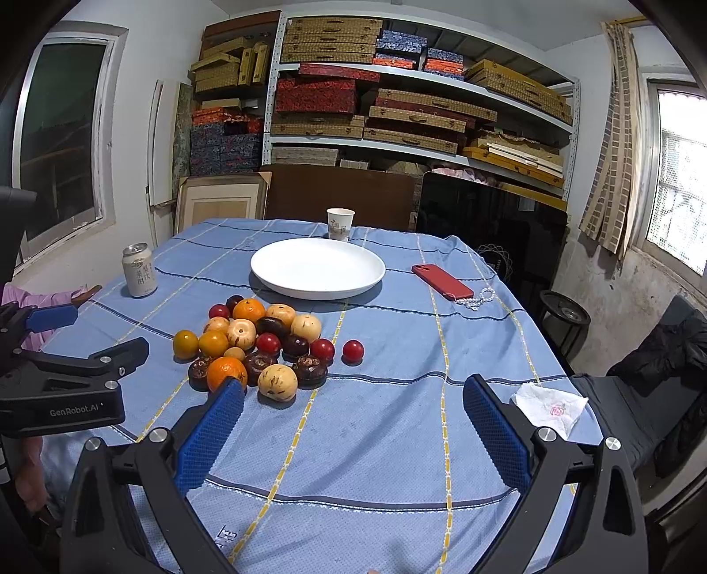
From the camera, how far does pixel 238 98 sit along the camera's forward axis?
131.6 cm

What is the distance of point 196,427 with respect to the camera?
70 millimetres

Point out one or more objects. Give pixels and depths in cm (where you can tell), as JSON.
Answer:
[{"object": "white bead string", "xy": [477, 302]}, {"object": "outermost", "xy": [352, 351], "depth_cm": 33.1}]

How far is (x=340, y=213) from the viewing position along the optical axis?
67.7cm

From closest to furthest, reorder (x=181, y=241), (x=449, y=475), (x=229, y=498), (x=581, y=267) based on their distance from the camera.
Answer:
(x=229, y=498) < (x=449, y=475) < (x=181, y=241) < (x=581, y=267)

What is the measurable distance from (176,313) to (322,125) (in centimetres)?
133.6

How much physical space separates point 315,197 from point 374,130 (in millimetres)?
513

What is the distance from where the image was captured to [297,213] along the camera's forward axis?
1.480m

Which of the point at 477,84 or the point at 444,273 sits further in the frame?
the point at 477,84

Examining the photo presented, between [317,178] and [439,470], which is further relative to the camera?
[317,178]

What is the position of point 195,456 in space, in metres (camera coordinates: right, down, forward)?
(-0.050, 0.049, 0.065)

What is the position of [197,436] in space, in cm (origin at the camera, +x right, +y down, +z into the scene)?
(-5.1, 4.3, 6.9)

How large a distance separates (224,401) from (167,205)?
1.838 meters

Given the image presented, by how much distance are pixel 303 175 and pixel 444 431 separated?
148.5 cm

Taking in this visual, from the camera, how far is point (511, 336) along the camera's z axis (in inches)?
15.50

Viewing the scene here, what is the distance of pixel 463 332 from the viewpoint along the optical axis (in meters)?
0.412

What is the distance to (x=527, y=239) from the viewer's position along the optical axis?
1.367 meters

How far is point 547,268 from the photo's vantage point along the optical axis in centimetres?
142.2
